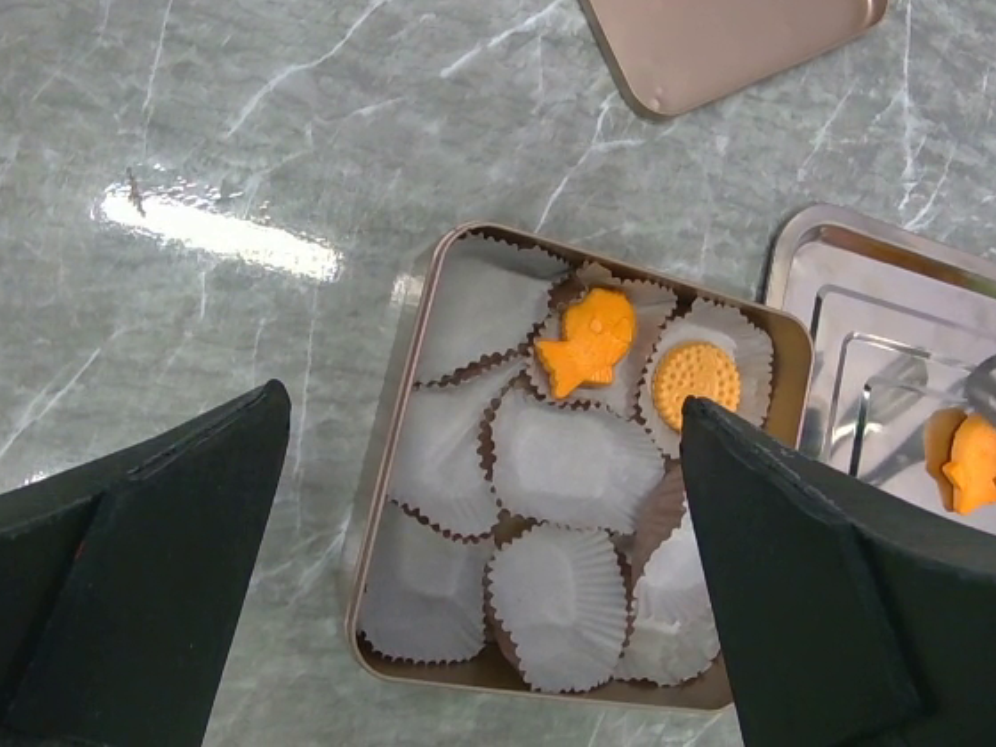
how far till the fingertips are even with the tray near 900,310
Approx. 19.1 cm
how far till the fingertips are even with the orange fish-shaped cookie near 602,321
Approx. 13.3 cm
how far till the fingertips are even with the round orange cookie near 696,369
Approx. 12.8 cm
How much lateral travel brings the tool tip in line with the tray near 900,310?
23.6 cm right
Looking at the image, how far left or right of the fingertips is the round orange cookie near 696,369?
9.9 cm right
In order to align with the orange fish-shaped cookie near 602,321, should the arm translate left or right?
Right
